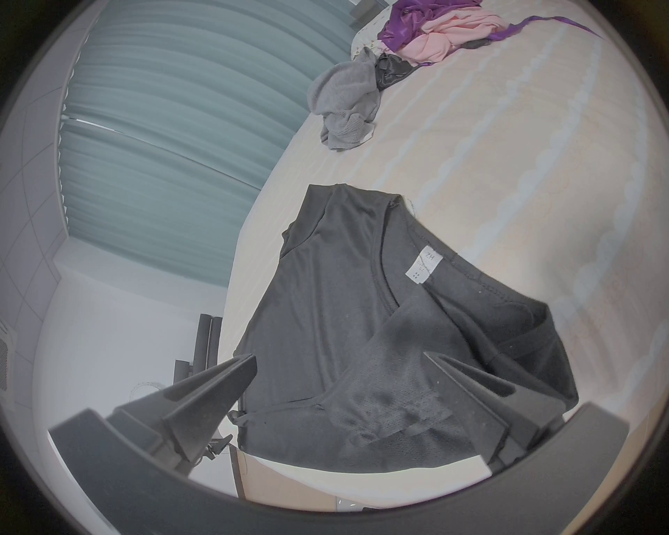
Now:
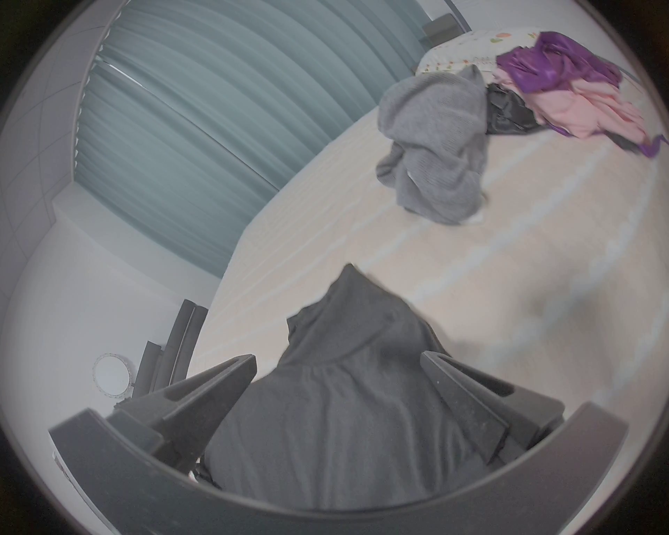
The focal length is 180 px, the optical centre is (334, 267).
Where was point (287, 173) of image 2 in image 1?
[265, 172]
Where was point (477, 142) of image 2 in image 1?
[371, 98]
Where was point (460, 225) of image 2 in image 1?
[362, 143]
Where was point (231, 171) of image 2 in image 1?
[215, 183]
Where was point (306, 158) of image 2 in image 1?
[277, 154]
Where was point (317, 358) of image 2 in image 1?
[300, 239]
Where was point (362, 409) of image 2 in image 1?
[326, 243]
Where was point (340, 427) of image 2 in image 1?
[318, 263]
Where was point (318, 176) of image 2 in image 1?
[289, 161]
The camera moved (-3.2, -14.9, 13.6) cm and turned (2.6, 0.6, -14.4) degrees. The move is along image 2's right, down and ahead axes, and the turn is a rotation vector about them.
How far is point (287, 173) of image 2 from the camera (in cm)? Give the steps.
In image 1: (265, 172)
Lens distortion: too large to triangulate
Estimated depth: about 128.8 cm
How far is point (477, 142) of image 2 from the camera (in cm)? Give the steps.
In image 1: (371, 98)
Lens distortion: too large to triangulate
Estimated depth: about 15.9 cm
